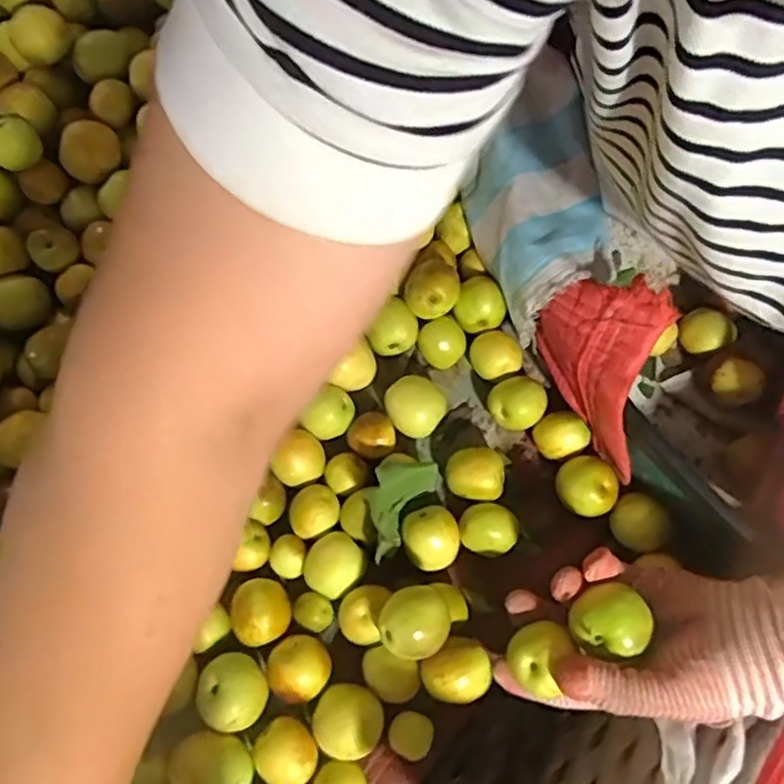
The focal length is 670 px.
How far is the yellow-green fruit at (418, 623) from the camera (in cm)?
37.9
